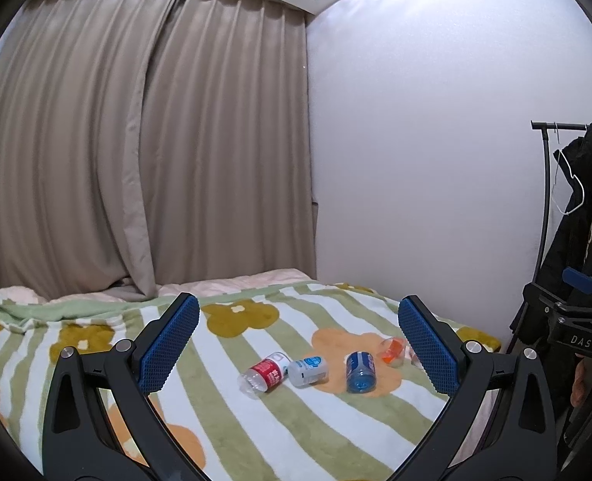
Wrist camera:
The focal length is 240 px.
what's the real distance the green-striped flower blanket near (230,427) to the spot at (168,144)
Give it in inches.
42.4
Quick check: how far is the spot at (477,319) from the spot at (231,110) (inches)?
54.9
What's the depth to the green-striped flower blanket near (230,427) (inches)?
13.4
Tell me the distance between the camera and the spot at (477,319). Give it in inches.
25.0
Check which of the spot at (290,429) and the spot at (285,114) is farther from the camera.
spot at (285,114)
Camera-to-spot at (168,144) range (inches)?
35.5
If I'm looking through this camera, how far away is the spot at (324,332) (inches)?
26.9
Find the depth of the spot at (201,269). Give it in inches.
44.4
